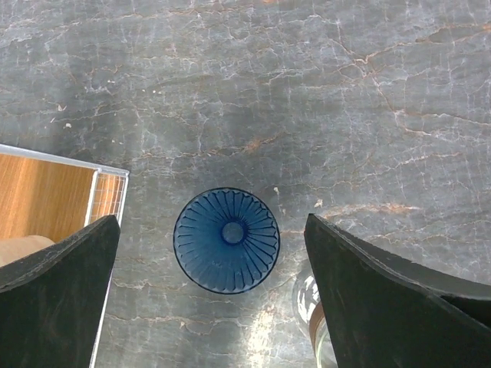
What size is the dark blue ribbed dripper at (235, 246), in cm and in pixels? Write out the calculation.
Real size ≈ 9.4 cm
Edge pixels: (183, 210), (270, 271)
Apparent size = √((270 - 183)² + (271 - 210)²) = 106 px
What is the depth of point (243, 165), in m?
0.375
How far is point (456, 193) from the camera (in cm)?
33.9
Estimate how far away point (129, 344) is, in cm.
38.6
